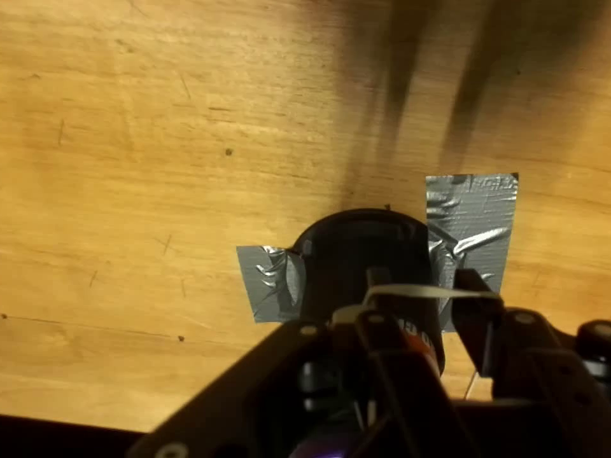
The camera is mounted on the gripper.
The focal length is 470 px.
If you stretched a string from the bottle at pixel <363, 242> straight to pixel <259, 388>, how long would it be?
around 16.9 cm
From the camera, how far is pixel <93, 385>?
around 42.3 cm
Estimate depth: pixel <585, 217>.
around 25.0 cm
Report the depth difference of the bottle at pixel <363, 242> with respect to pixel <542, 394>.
around 17.3 cm
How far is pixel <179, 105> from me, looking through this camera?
around 24.3 cm
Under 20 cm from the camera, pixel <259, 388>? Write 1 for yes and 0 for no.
1
